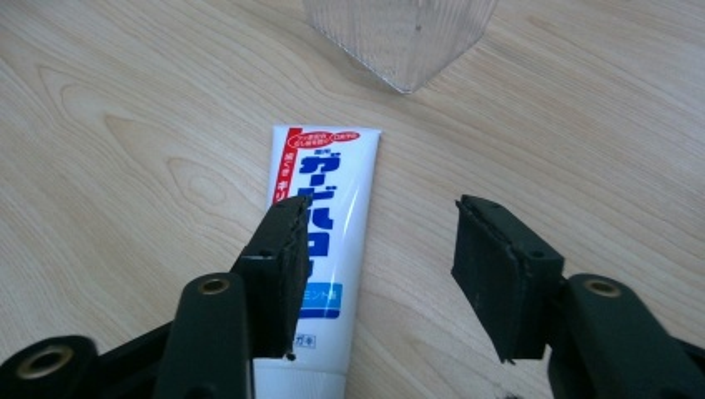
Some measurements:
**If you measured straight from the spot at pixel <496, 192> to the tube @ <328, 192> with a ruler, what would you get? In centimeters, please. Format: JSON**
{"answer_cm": 9.0}

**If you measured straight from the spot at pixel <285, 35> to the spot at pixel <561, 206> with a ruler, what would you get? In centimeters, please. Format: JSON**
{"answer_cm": 20.3}

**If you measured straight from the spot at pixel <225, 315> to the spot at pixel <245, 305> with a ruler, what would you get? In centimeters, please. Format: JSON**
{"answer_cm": 0.4}

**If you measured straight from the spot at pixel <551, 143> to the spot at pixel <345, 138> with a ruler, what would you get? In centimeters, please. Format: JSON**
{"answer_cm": 11.8}

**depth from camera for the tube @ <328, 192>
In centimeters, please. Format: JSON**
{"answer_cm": 18.5}

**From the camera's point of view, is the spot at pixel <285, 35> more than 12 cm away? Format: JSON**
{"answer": true}

